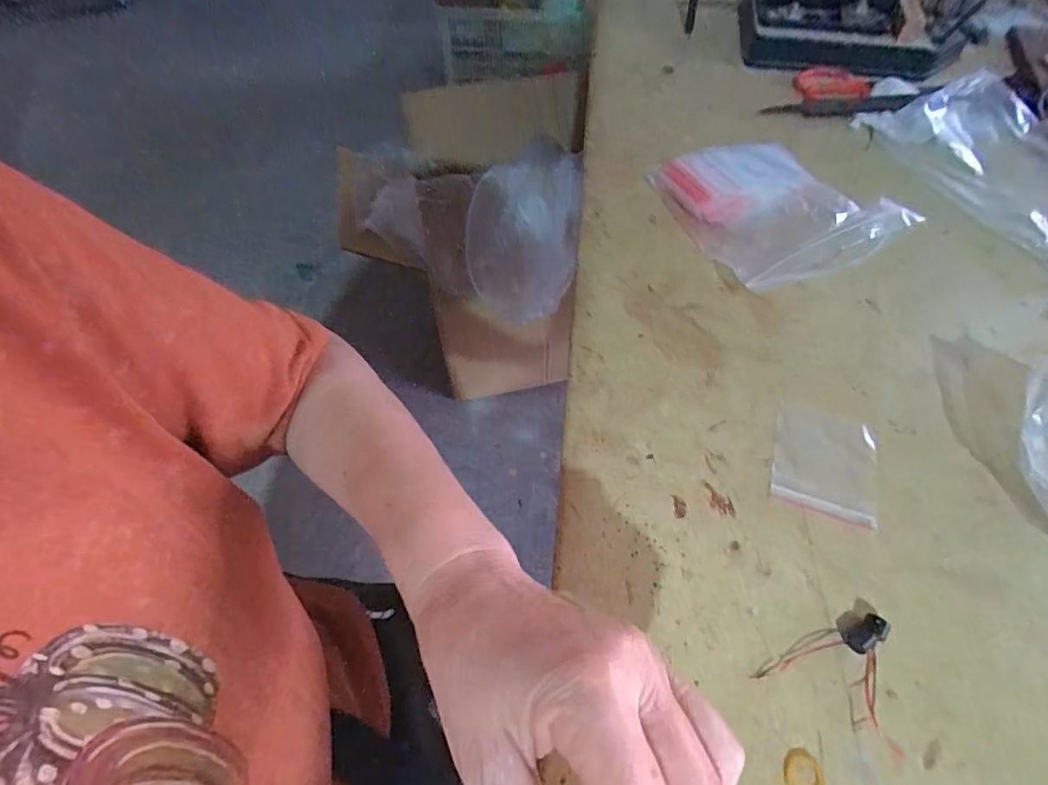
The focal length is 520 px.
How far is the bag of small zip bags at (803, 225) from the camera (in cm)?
44.5
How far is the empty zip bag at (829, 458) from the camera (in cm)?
33.7
